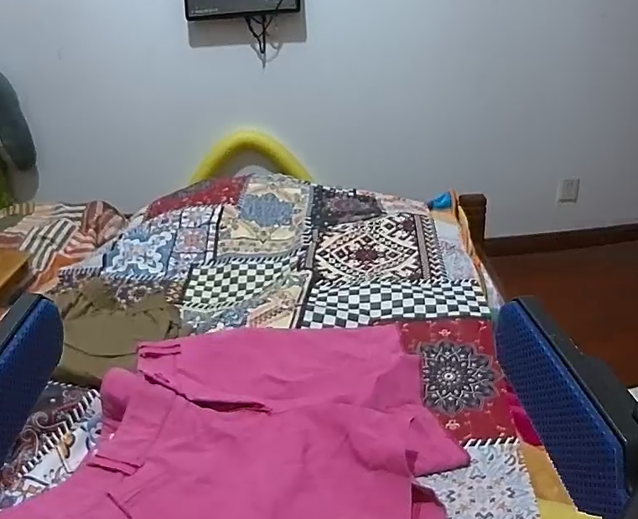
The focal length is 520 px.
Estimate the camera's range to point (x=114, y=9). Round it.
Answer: ~5 ft
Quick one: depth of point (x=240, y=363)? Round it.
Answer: ~2 ft
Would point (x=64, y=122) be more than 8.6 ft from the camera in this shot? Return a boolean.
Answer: false
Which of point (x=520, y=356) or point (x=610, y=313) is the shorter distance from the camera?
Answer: point (x=520, y=356)
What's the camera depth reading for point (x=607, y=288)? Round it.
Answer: ~6 ft
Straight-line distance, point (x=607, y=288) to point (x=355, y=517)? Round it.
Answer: ~5 ft
